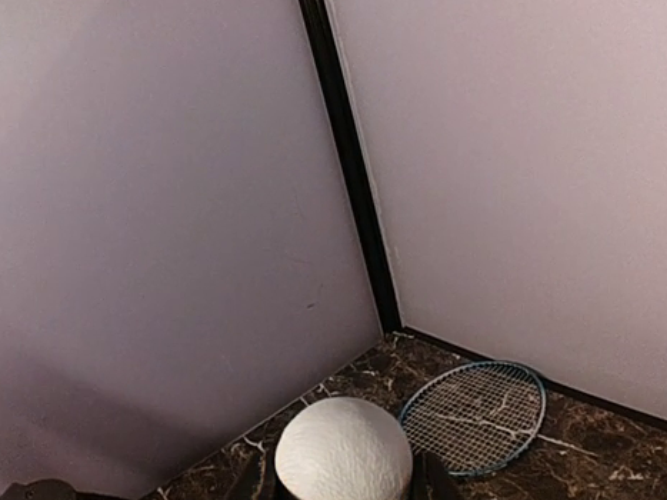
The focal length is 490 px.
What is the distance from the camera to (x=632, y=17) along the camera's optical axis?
1.298ft

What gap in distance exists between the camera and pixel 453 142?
66.8 centimetres

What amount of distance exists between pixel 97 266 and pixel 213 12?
0.400 metres

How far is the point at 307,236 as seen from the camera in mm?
828

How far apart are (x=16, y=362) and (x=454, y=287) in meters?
0.677

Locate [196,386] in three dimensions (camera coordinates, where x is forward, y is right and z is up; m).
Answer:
(0.738, -0.217, -0.217)

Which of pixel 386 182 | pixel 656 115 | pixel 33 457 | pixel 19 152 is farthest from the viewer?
pixel 386 182

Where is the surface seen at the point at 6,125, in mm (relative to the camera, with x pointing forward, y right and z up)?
(505, -410, 151)

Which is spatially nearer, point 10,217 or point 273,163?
point 10,217

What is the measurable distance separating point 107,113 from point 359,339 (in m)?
0.614

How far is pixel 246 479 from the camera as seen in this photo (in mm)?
82

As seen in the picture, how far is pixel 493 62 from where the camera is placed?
557 millimetres

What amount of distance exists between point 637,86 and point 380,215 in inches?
20.23

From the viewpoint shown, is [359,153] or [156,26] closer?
[156,26]

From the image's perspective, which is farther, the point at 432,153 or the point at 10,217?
the point at 432,153

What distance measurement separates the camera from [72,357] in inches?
23.94

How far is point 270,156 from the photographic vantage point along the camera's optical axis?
757mm

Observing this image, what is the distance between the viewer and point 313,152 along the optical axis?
804mm

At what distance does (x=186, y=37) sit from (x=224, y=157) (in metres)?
0.187

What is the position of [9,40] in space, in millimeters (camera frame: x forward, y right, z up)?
(483, -410, 256)

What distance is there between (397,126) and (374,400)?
43.3 centimetres

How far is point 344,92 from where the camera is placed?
2.594ft

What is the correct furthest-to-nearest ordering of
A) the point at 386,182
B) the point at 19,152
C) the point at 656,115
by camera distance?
the point at 386,182 → the point at 19,152 → the point at 656,115
